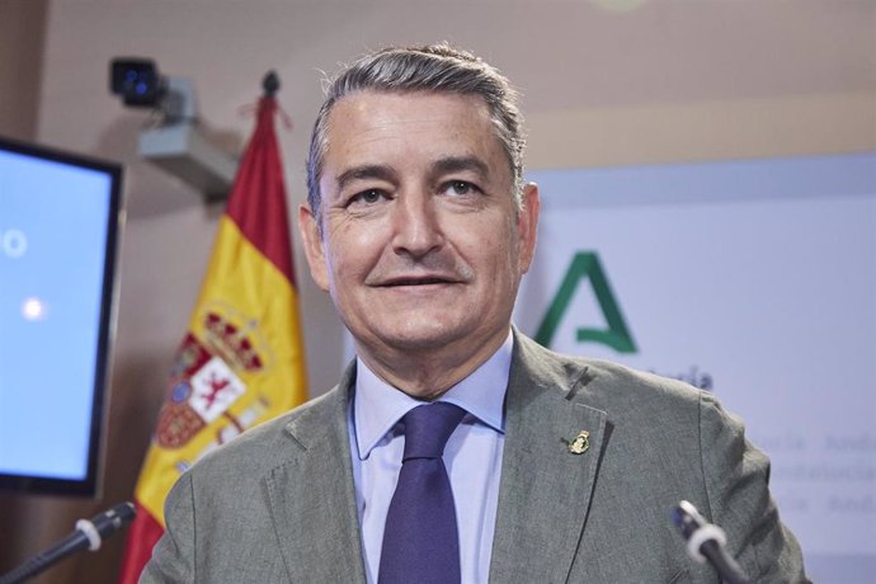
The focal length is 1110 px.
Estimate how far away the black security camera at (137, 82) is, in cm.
327.1
